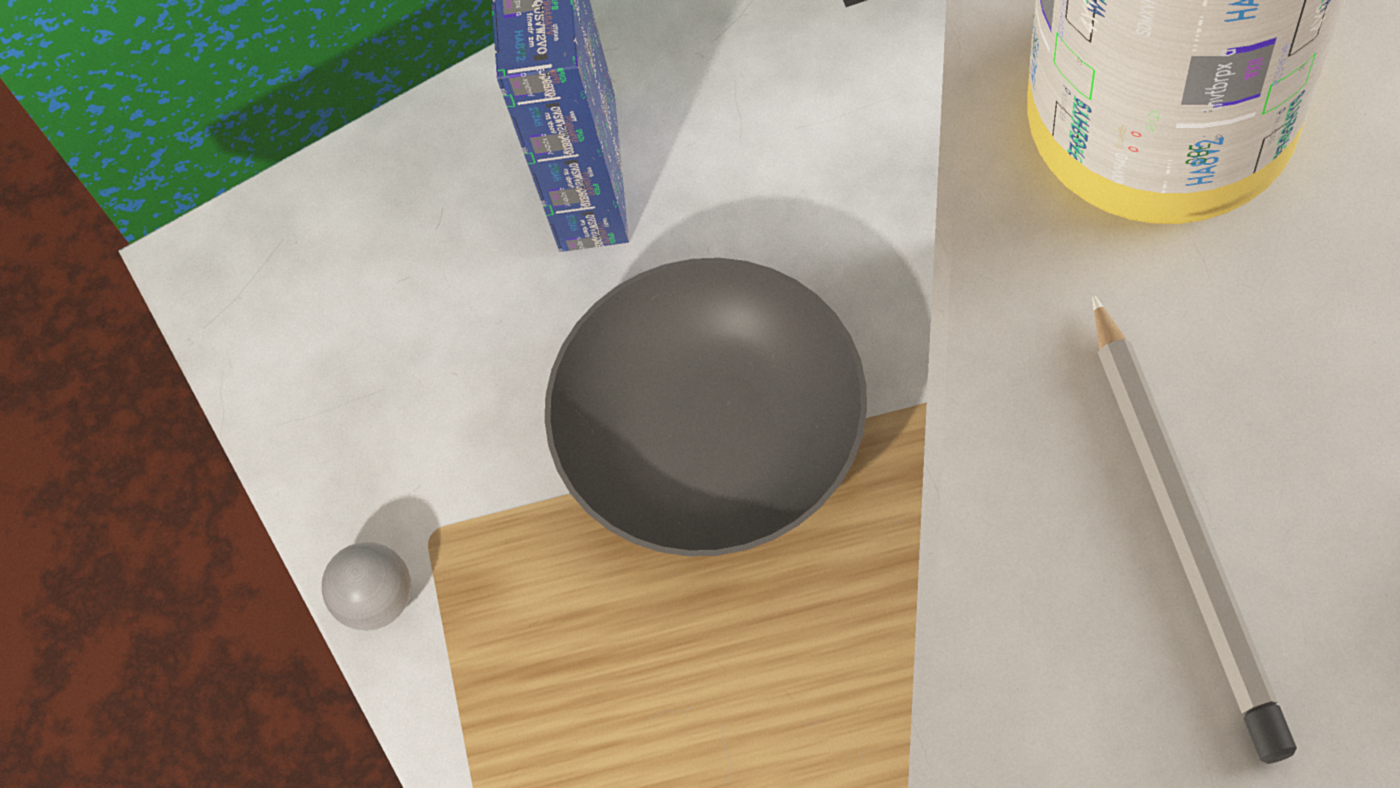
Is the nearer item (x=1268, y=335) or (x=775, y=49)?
(x=1268, y=335)

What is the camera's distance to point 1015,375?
0.46 meters

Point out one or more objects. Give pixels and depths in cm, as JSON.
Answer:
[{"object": "ball", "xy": [366, 586], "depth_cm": 97.5}, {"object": "bowl", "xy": [705, 407], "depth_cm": 103.4}]

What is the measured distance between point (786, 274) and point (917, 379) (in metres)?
0.09

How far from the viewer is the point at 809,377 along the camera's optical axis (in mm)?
1026

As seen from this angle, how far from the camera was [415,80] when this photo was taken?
1.34 metres

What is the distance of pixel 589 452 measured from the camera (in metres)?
1.02

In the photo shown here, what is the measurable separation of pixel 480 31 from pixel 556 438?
17.00 inches

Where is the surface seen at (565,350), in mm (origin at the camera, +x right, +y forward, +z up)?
(-67, 1014, 22)

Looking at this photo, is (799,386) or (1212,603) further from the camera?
(799,386)

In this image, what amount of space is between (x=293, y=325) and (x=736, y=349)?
0.785ft

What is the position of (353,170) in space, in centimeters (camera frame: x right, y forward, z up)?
(-19.1, 111.7, 12.3)

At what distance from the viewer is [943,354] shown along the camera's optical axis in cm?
46.7

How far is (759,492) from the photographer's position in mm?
1013

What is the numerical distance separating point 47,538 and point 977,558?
1494mm

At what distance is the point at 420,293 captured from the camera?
1082 mm

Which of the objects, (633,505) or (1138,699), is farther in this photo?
(633,505)

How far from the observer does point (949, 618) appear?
442 millimetres
